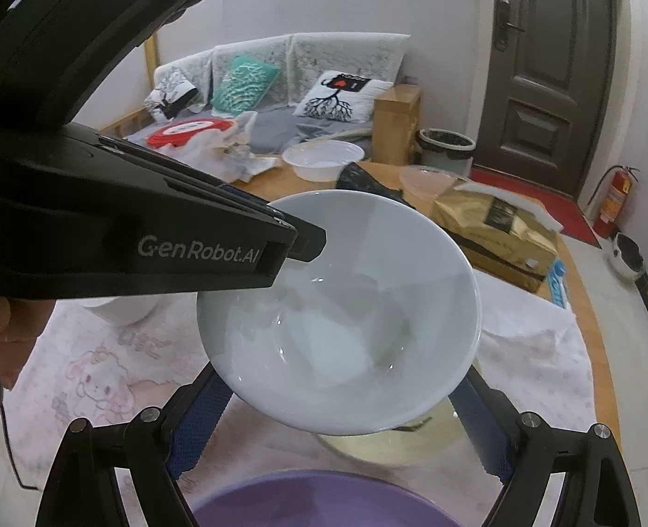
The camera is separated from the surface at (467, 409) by 7.6cm.
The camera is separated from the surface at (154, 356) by 23.4cm.
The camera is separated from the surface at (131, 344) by 24.4cm.
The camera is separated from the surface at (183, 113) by 163.9cm.
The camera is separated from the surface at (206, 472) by 15.7cm.
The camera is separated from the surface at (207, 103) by 160.6cm.
